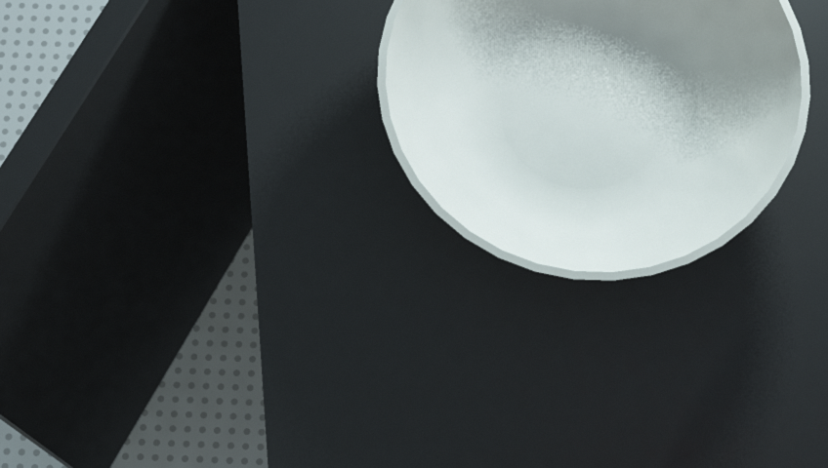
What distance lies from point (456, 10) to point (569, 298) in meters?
0.118

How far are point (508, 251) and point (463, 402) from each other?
60 millimetres

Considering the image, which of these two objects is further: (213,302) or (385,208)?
(213,302)

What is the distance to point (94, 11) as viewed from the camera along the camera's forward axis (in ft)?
3.136

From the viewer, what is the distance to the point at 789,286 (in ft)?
1.847

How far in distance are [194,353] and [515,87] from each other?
368mm

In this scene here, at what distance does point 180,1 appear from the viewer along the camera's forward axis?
0.634 metres

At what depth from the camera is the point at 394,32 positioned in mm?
556

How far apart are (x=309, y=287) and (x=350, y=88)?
81 millimetres

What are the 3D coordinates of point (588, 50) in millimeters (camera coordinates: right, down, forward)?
(67, -71, 588)

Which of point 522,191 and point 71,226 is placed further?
point 71,226

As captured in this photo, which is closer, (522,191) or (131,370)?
(522,191)

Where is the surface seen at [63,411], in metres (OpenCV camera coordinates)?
(-0.170, 0.087, 0.742)

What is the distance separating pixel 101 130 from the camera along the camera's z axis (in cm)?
61.9

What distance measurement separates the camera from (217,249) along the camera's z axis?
0.860 metres

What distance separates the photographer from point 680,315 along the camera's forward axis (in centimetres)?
56.0

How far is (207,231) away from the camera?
0.826 m
